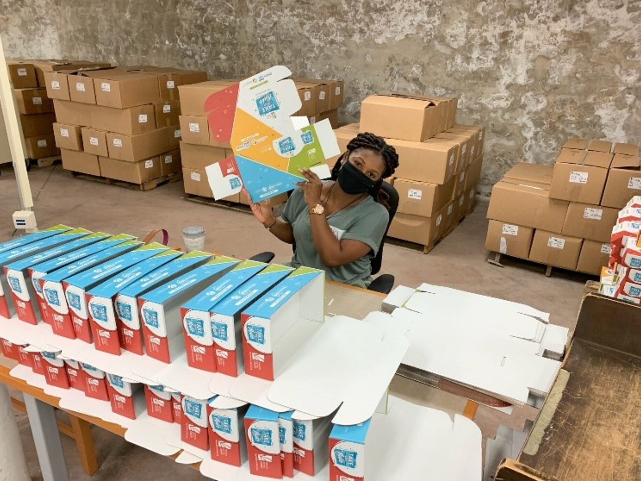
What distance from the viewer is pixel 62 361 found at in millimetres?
1264

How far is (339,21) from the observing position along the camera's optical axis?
16.2ft

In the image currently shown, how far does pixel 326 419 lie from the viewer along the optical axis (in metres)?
1.07

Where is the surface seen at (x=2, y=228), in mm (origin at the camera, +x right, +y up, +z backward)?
(-2565, 95, -4101)

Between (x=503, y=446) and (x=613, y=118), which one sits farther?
(x=613, y=118)

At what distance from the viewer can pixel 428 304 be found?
1569mm

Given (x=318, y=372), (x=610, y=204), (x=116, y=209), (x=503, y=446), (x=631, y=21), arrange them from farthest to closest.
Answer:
1. (x=116, y=209)
2. (x=631, y=21)
3. (x=610, y=204)
4. (x=503, y=446)
5. (x=318, y=372)

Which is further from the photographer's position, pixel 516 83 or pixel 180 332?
pixel 516 83

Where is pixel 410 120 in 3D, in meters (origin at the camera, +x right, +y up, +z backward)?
(0.64, 0.85, -3.57)

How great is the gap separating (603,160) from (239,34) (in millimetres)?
3911

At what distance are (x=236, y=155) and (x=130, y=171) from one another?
389 cm

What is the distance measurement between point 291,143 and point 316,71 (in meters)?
3.96

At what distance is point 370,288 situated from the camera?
200 cm

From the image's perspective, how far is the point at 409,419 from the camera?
118cm

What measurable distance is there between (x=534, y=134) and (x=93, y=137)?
4.21m

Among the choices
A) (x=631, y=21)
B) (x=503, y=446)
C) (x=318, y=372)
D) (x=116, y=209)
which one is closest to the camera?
(x=318, y=372)

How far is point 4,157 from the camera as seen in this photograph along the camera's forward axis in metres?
5.38

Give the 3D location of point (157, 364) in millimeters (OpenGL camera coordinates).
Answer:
(-371, -282, -1152)

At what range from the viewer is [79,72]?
4.84m

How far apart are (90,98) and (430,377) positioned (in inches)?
181

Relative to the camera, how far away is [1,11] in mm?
7090

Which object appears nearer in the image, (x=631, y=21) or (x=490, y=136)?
(x=631, y=21)

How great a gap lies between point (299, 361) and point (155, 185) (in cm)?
452
